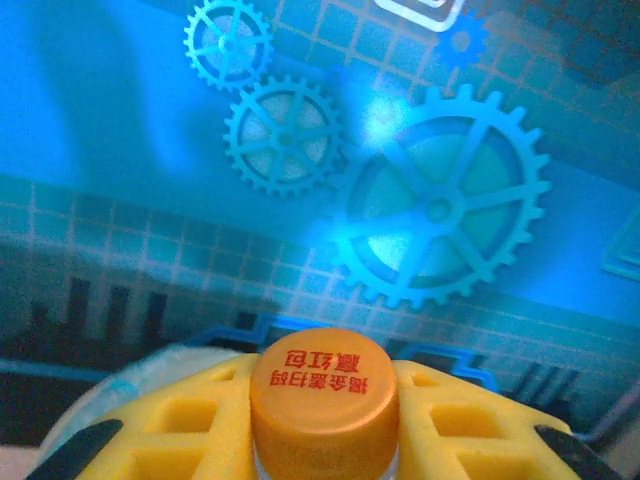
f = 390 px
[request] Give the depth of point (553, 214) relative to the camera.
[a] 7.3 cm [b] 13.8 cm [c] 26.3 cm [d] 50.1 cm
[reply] d
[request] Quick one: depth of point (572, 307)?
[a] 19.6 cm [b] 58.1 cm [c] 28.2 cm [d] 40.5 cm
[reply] b
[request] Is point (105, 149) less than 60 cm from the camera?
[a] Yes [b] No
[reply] a
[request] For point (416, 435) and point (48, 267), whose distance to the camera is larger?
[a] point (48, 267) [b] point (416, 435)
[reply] a
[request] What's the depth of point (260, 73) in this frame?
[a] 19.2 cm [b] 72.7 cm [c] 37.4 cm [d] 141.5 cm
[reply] c
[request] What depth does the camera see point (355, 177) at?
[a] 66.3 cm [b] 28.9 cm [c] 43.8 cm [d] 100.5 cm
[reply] c
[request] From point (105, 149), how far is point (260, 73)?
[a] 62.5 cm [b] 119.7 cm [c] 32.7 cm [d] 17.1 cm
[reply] d
